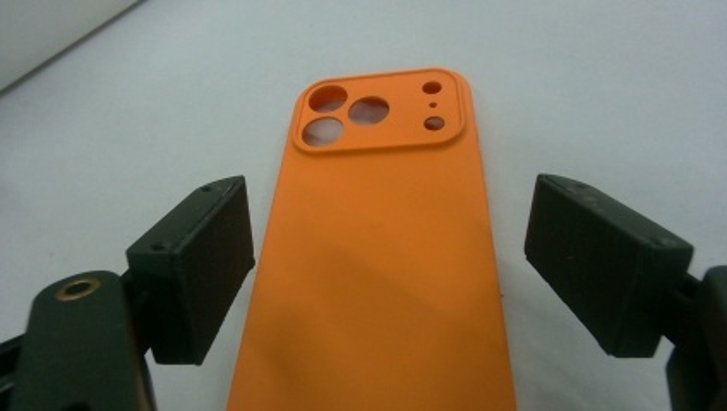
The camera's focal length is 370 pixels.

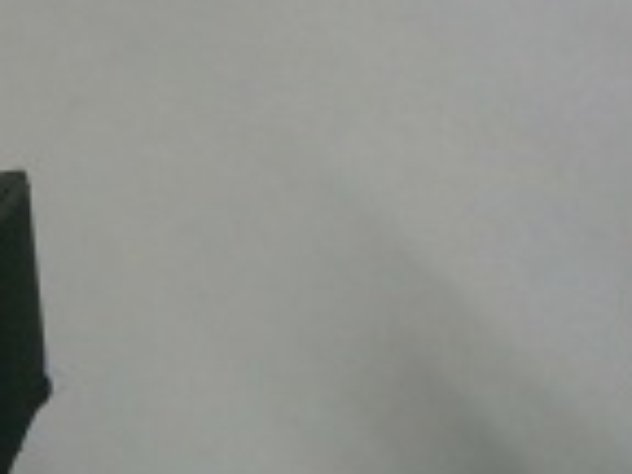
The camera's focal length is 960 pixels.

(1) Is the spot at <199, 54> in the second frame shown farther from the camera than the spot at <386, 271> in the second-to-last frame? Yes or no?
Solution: Yes
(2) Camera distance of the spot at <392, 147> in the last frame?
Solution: 18.4 cm
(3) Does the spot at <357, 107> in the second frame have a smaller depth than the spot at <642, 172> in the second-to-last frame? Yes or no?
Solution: No
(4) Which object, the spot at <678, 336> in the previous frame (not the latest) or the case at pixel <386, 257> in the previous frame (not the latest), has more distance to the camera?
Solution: The case at pixel <386, 257> in the previous frame (not the latest)
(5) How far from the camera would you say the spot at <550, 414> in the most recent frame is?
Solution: 14.9 cm
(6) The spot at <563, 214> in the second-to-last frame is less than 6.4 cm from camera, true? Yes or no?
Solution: No
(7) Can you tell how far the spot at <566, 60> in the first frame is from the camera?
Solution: 16.1 cm
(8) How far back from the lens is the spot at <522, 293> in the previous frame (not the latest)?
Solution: 11.0 cm
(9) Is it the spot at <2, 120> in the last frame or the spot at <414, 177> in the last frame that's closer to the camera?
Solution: The spot at <414, 177> in the last frame
